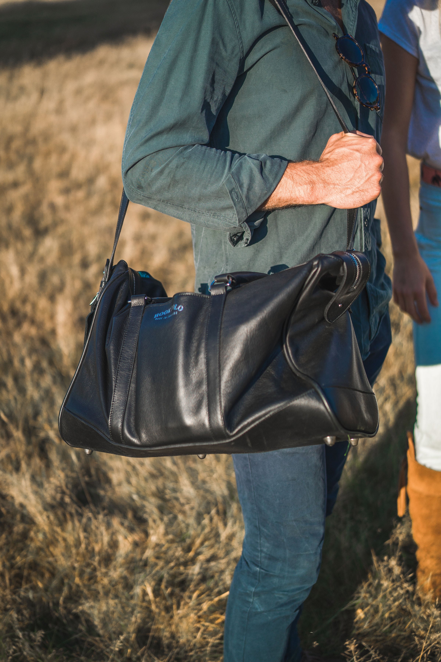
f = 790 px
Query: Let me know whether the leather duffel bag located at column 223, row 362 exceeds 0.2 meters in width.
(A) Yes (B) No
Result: (A) Yes
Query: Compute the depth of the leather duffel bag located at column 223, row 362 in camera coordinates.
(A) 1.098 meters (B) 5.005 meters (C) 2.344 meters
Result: (A) 1.098 meters
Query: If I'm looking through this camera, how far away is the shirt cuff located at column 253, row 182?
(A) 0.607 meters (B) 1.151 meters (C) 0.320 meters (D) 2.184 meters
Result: (B) 1.151 meters
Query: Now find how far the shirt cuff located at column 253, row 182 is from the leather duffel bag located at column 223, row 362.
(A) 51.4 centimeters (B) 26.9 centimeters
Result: (B) 26.9 centimeters
